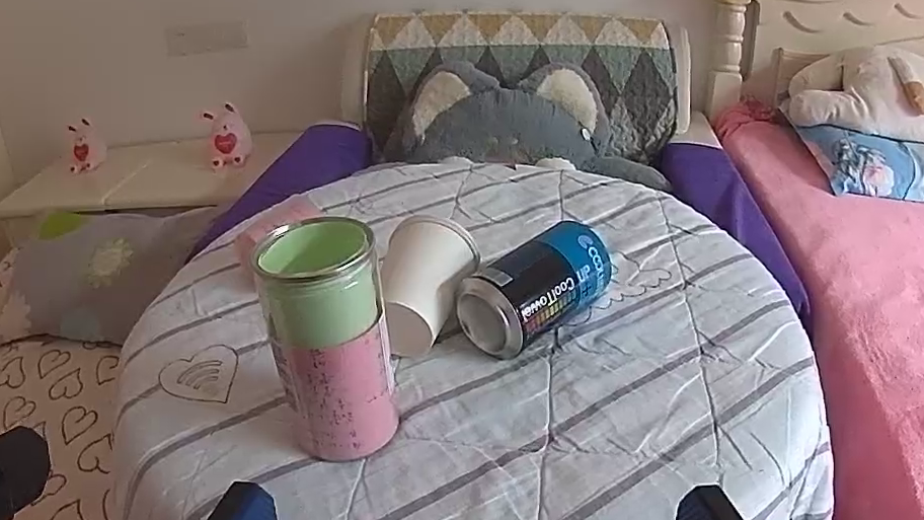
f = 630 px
If a horizontal line sweeps up the photo from its bottom edge, which would it touch first, the grey plush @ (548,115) or the white paper cup?
Answer: The white paper cup
If a photographer sorted just the grey plush and the white paper cup into near and far layers, would the white paper cup go in the background or the foreground?
Answer: The foreground
If the two were slid sideways, each keeping its distance from the camera, until they overlapped in the picture, which of the white paper cup or the grey plush would be partly hidden?
Answer: The grey plush
